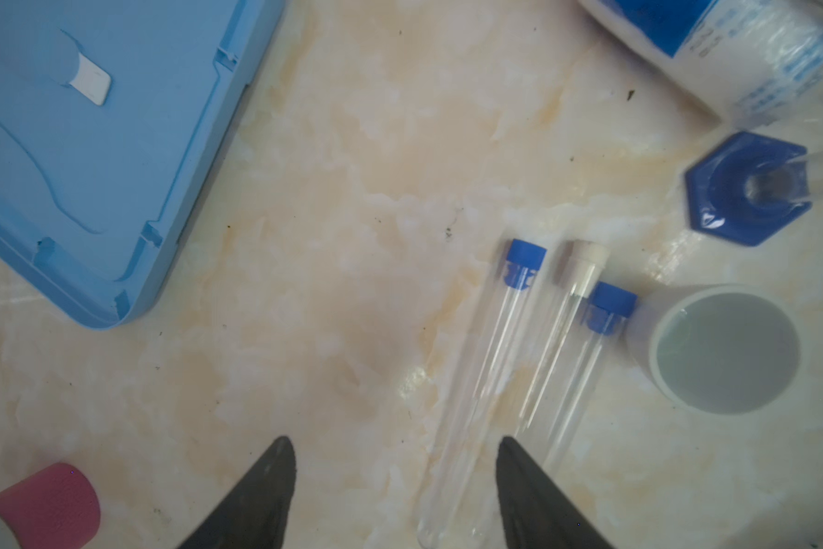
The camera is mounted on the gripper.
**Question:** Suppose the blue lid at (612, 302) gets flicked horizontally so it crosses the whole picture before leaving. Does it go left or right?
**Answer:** left

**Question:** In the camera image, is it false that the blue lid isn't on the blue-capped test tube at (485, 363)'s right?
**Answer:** yes

